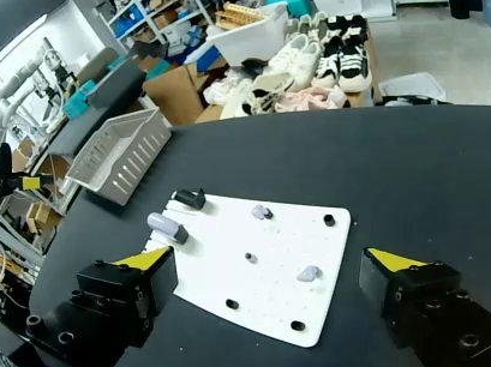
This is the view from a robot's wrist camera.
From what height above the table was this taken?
26.4 cm

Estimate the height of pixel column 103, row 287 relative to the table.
22.2 cm

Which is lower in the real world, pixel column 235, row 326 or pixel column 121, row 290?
Pixel column 235, row 326

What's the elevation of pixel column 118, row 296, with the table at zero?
21.8 cm

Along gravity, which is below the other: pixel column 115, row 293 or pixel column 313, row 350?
Pixel column 313, row 350

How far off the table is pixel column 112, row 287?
22.1 cm

